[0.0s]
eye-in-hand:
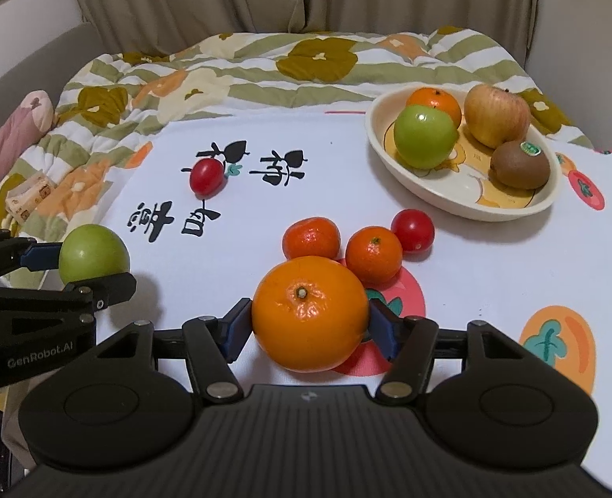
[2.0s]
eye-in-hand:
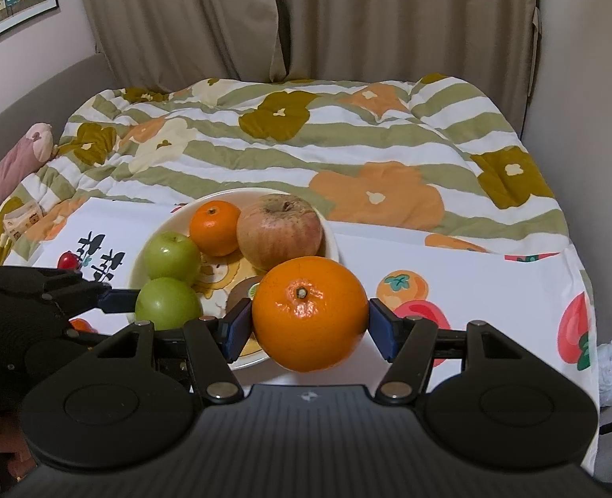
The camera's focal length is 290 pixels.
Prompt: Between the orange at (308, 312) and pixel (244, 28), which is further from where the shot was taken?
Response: pixel (244, 28)

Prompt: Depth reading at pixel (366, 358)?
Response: 8.6 inches

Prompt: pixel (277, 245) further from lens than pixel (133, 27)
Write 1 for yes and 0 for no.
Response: 0

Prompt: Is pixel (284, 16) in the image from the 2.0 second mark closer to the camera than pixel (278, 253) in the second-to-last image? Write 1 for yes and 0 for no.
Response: 0

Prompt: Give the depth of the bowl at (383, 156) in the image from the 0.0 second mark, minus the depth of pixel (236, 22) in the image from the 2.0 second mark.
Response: -26.8 inches

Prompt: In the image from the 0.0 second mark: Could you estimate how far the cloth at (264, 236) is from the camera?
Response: 8.9 inches

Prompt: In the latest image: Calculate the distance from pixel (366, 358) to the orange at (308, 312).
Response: 5.0 inches

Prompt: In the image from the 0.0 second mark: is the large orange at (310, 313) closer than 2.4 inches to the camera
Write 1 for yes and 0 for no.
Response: 0

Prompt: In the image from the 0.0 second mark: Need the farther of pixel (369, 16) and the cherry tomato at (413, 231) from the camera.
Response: pixel (369, 16)

